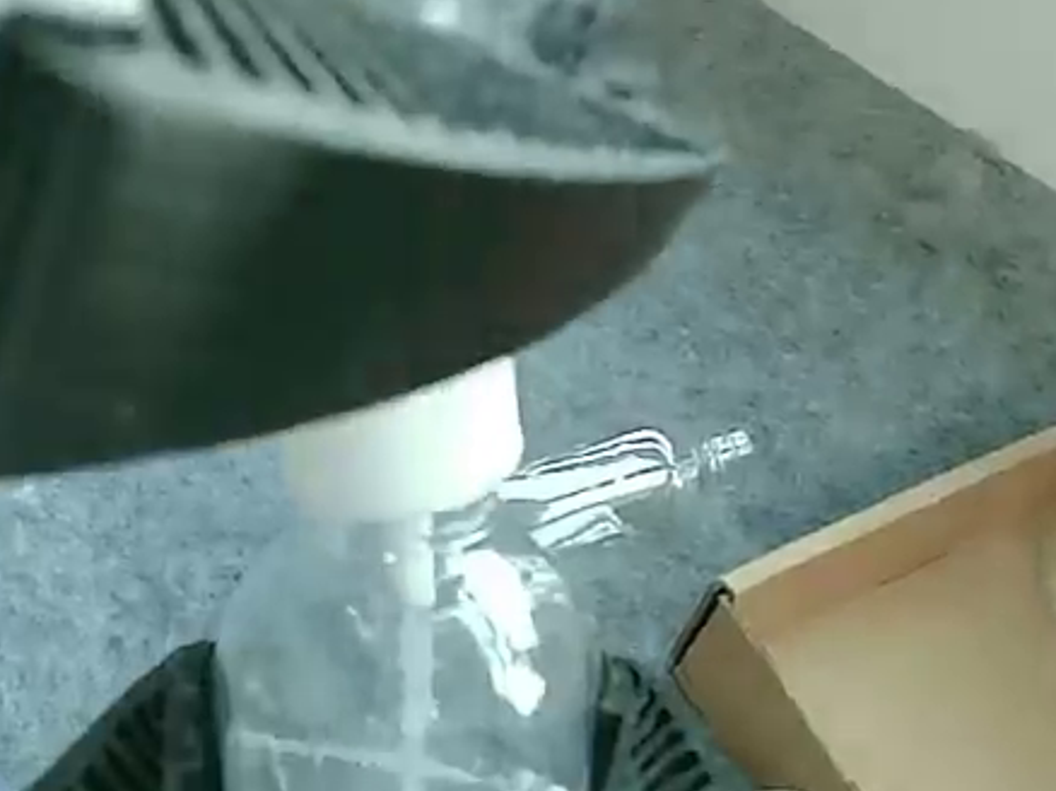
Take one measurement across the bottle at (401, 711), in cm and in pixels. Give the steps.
Real span ≈ 3.8 cm
Opposite edges: (226, 721), (594, 700)
Span in pixels = √((594 − 226)² + (721 − 700)²) = 369 px
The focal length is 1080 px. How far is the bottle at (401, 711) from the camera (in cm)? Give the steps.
Depth = focal length × real span ÷ span in pixels = 1080 × 3.8 ÷ 369 = 11.1 cm
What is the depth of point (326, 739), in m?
0.110
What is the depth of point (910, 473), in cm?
32.6
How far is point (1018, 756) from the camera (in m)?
0.271
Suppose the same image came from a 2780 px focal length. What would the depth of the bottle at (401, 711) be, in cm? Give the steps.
Depth = focal length × real span ÷ span in pixels = 2780 × 3.8 ÷ 369 = 28.6 cm
